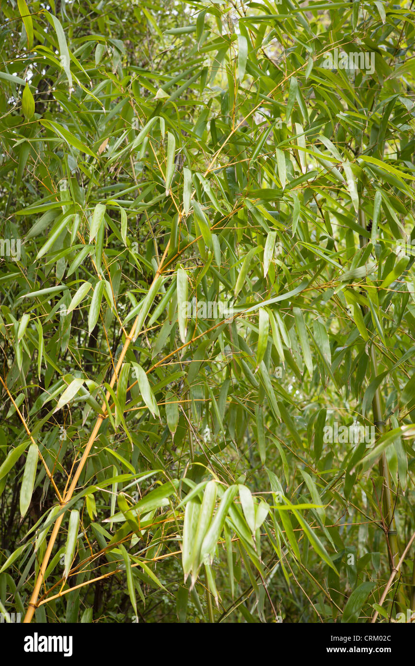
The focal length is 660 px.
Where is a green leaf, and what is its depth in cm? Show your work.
Location: (182, 302)
Opposite edges: (180, 267), (183, 341)
Apparent span = sqrt((183 - 180)^2 + (341 - 267)^2) = 74 px
Actual span: about 12.1 cm
Distance = focal length * actual span / apparent span = 660 * 12.1 / 74 = 107.9 cm
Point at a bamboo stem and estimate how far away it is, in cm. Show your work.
Location: (382, 461)
Opposite edges: (362, 212), (398, 604)
Apparent span = sqrt((398 - 362)^2 + (604 - 212)^2) = 394 px
Actual span: about 80.9 cm
Distance = focal length * actual span / apparent span = 660 * 80.9 / 394 = 135.5 cm
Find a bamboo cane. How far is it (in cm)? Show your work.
Location: (82, 464)
Opposite edges: (23, 621), (167, 243)
Apparent span = sqrt((167 - 23)^2 + (621 - 243)^2) = 404 px
Actual span: about 64.9 cm
Distance = focal length * actual span / apparent span = 660 * 64.9 / 404 = 106.0 cm
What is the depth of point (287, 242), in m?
1.28
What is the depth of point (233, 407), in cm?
140.8
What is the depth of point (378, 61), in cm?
140.6
